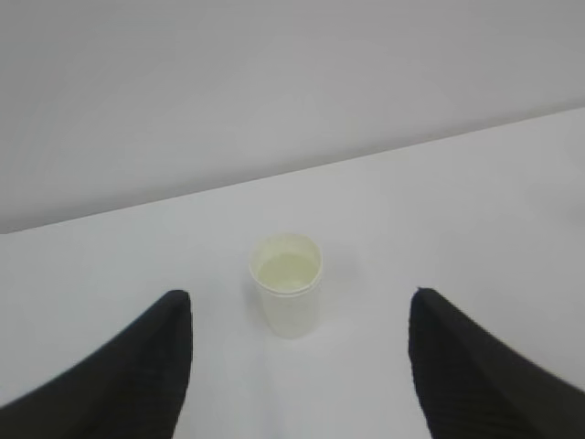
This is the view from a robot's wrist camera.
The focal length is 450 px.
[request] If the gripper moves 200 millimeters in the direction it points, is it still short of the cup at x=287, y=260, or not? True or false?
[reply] True
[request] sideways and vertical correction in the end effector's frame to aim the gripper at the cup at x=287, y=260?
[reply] 9 millimeters left, 141 millimeters down
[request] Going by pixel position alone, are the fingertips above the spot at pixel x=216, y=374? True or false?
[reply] True
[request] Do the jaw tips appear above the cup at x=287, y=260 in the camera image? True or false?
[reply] False
